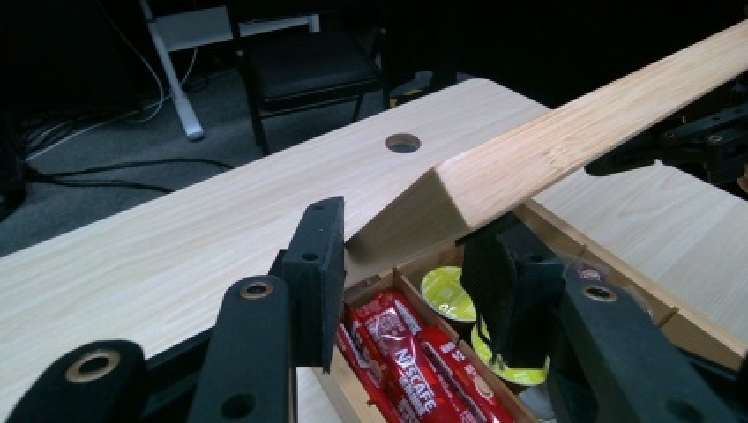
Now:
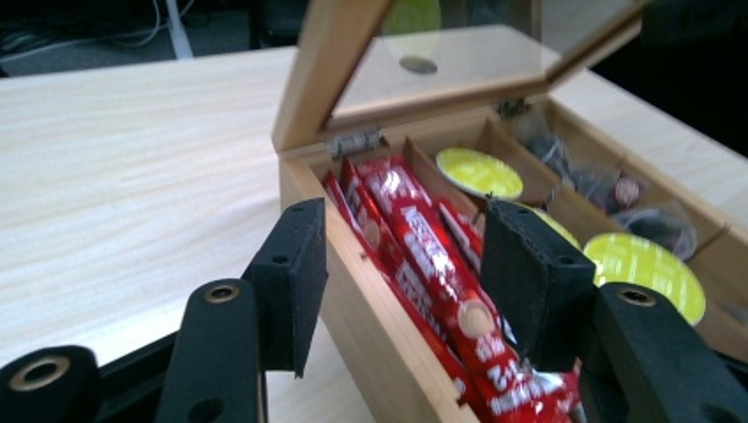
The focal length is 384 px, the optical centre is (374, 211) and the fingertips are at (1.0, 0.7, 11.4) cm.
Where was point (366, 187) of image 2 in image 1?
[365, 329]
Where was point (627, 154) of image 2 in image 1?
[587, 244]
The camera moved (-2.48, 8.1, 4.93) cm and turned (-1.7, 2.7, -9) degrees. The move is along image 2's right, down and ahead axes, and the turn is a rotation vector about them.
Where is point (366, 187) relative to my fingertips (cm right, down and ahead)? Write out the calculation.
Match in image 1: (365, 329)
Lens distortion: small
Corrected for the turn = (365, 329) rotated by (1.7, -2.7, 9) degrees = (330, 313)
Parallax in y = 313 − 187 = 126 px
Pixels from centre = 313 − 211 = 102 px
Depth = (focal length × move down − pixels from centre × move ahead) / parallax = (384 × 8.1 − 102 × 4.93) / 126 = (3110.4 − 502.86) / 126 = 2607.54 / 126 = 20.7 cm
Right of the camera = (x − centre x) × depth / focal length = (366 − 374) × 20.7 / 384 = -0.4 cm
Down from the camera = (y − centre y) × depth / focal length = (187 − 211) × 20.7 / 384 = -1.3 cm
From the fingertips = (right, down, depth) − fingertips = (-0.4, -1.3, 20.7) − (1.0, 0.7, 11.4) = (-1.4, -2.0, 9.3) cm
Between the fingers? no
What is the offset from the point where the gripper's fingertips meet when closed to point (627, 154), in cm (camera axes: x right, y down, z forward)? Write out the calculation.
Match in image 1: (587, 244)
Lens distortion: small
Corrected for the turn = (587, 244) rotated by (1.7, -2.7, 9) degrees = (557, 263)
Parallax in y = 263 − 154 = 109 px
Pixels from centre = 263 − 211 = 52 px
Depth = (focal length × move down − pixels from centre × move ahead) / parallax = (384 × 8.1 − 52 × 4.93) / 109 = (3110.4 − 256.36) / 109 = 2854.04 / 109 = 26.2 cm
Right of the camera ≈ 17.5 cm
Down from the camera ≈ -4.0 cm
From the fingertips = (right, down, depth) − fingertips = (17.5, -4.0, 26.2) − (1.0, 0.7, 11.4) = (16.5, -4.7, 14.8) cm
Between the fingers? no
